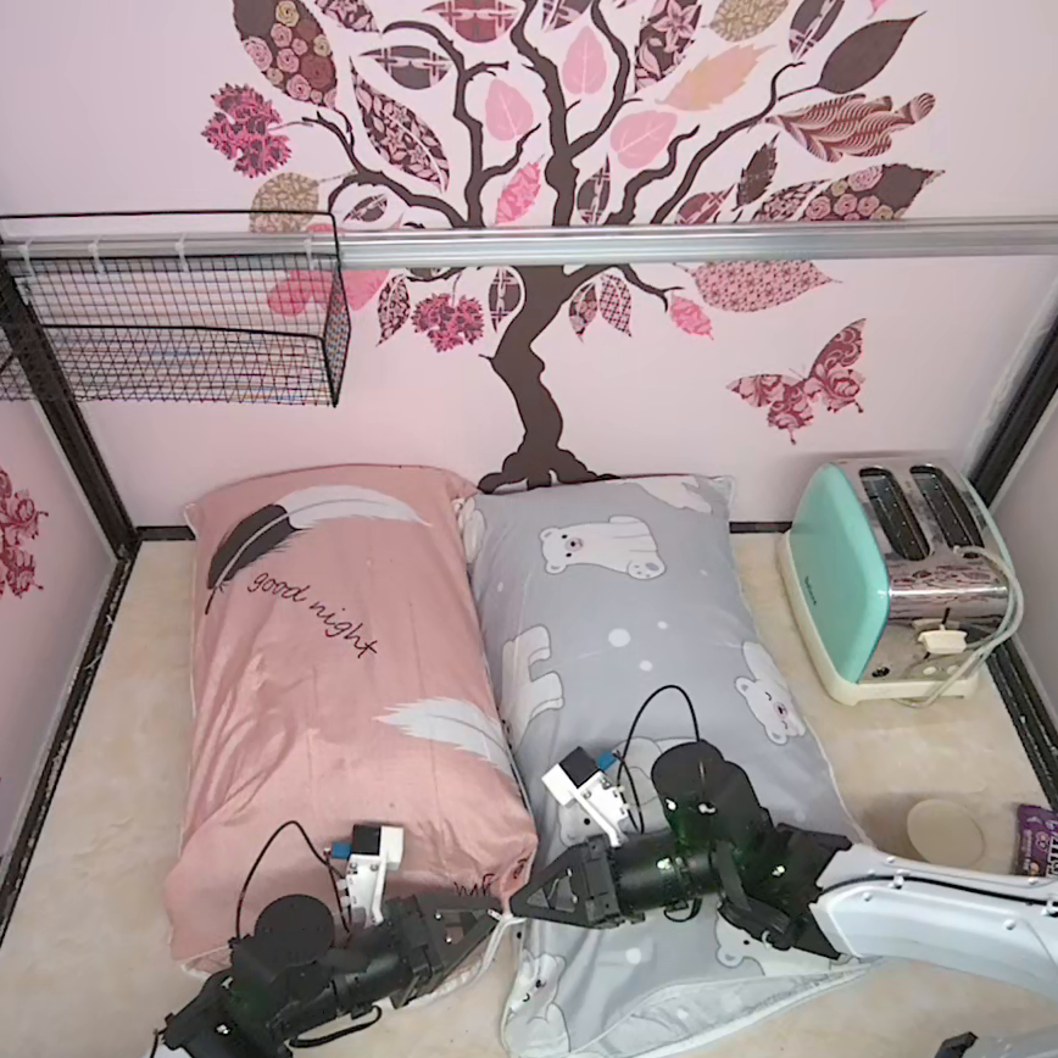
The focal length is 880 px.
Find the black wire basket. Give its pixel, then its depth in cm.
(166, 316), 97.8 cm
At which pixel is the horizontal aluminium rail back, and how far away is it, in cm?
(185, 244), 92.7 cm
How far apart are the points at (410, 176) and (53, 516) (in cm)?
59.9
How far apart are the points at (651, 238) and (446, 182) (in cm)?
22.6
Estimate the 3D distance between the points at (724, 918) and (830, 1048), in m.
0.282
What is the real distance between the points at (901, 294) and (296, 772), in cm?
86.9
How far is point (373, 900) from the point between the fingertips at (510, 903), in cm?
11.5
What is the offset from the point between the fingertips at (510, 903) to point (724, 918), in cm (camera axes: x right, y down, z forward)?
15.8, -2.3, -10.3
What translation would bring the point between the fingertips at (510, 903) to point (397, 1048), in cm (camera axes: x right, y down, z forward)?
-10.3, 15.3, 6.0
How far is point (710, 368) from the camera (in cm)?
110.0
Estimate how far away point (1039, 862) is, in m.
0.904
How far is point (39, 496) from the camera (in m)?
1.064
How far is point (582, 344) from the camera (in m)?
1.083
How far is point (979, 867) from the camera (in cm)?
86.2
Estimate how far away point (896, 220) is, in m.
0.961
